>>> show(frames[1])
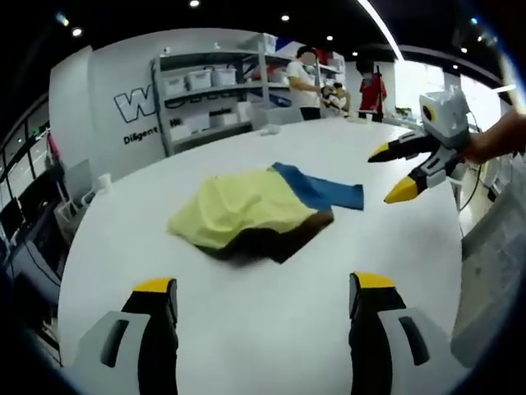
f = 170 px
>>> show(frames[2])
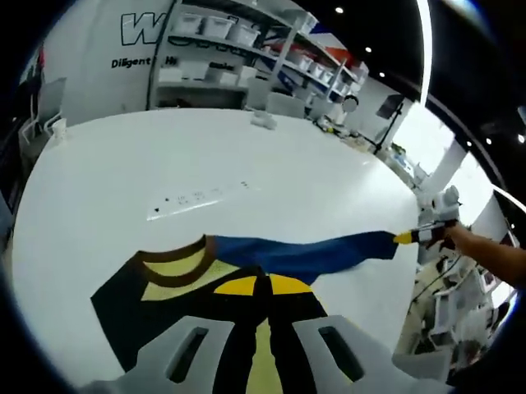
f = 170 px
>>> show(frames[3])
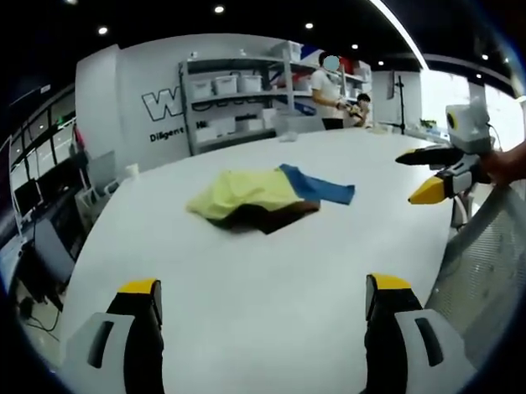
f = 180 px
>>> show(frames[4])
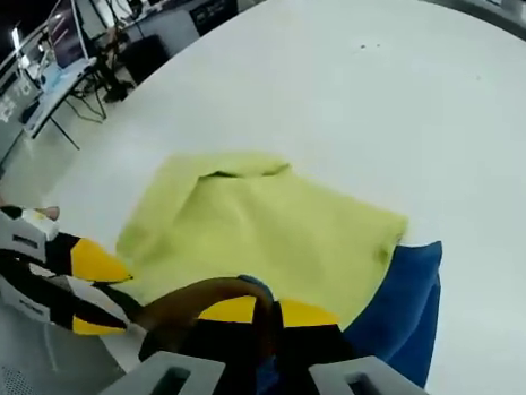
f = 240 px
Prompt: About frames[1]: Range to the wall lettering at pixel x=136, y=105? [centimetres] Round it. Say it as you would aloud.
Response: One hundred sixty-six centimetres.

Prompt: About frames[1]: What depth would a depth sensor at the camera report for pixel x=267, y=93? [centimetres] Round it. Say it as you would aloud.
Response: Two hundred twenty-seven centimetres.

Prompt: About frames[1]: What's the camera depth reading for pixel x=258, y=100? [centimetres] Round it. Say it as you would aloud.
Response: Two hundred ninety-two centimetres.

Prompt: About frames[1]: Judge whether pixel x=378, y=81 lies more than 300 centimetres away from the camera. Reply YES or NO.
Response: NO.

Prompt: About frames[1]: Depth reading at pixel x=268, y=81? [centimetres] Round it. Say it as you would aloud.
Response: Two hundred sixty-seven centimetres.

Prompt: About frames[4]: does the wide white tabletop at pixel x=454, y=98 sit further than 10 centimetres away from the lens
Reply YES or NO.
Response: YES.

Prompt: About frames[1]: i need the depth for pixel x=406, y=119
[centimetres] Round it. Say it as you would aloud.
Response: Two hundred twenty-five centimetres.

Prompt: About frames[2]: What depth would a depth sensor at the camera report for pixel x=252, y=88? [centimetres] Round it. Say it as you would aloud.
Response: One hundred seventy centimetres.

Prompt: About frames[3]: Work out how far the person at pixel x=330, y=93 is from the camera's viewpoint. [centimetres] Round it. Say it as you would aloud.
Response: One hundred forty-nine centimetres.

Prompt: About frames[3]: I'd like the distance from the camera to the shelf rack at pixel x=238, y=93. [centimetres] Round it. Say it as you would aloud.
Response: Two hundred centimetres.

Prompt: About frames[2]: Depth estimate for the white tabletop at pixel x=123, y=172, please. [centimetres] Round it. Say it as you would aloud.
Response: Thirty-two centimetres.

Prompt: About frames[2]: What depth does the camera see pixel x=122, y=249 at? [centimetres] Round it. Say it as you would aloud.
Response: Twenty-one centimetres.

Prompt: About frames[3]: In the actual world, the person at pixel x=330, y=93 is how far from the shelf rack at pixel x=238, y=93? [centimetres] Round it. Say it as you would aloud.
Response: One hundred fifteen centimetres.

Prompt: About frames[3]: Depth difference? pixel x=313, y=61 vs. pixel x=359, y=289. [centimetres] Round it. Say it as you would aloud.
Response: Two hundred ninety-two centimetres.

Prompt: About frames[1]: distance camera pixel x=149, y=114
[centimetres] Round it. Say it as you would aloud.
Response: One hundred eighty-four centimetres.

